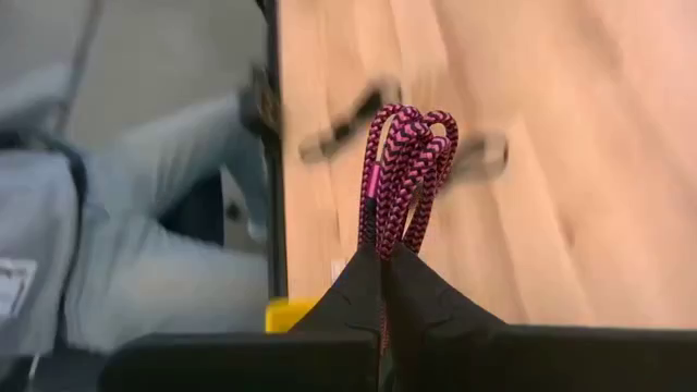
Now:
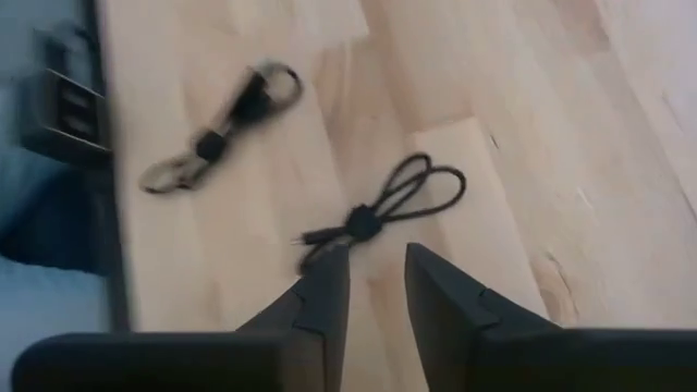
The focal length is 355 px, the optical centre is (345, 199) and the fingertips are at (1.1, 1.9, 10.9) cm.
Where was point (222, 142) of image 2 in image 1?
[348, 128]
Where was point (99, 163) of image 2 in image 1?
[273, 140]
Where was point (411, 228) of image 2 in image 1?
[470, 188]
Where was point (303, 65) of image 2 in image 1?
[405, 84]
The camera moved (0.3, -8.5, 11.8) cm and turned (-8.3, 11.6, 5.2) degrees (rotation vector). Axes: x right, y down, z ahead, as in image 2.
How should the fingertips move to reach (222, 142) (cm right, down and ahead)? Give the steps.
Match in image 1: (348, 128)
Lens distortion: small
Corrected for the turn = (348, 128) rotated by (8.3, -11.6, -5.2) degrees = (264, 74)
Disparity in y = 74 - 142 = -68 px
Pixels from centre = 74 - 199 = -125 px
Depth = (focal length * move down - pixels from centre * move ahead) / disparity = (355 * (-8.5) - (-125) * 11.8) / (-68) = (-3017.5 - (-1475)) / (-68) = -1542.5 / (-68) = 22.7 cm
Right of the camera = (x - centre x) * depth / focal length = (222 - 345) * 22.7 / 355 = -7.9 cm
Down from the camera = (y - centre y) * depth / focal length = (142 - 199) * 22.7 / 355 = -3.6 cm
Offset = (right, down, depth) - fingertips = (-7.9, -3.6, 22.7) - (1.1, 1.9, 10.9) = (-9.0, -5.5, 11.8) cm
Is that point where the fingertips would close? no
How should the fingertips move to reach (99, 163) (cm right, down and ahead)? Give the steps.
Match in image 1: (273, 140)
Lens distortion: small
Corrected for the turn = (273, 140) rotated by (8.3, -11.6, -5.2) degrees = (181, 90)
Disparity in x = 181 - 99 = 82 px
Pixels from centre = 181 - 345 = -164 px
Depth = (focal length * move right - pixels from centre * move ahead) / disparity = (355 * 0.3 - (-164) * 11.8) / 82 = (106.5 - (-1935.2)) / 82 = 2041.7 / 82 = 24.9 cm
Right of the camera: about -17.4 cm
Down from the camera: about -2.5 cm
Offset = (right, down, depth) - fingertips = (-17.4, -2.5, 24.9) - (1.1, 1.9, 10.9) = (-18.5, -4.4, 14.0) cm
Is that point where the fingertips would close? no
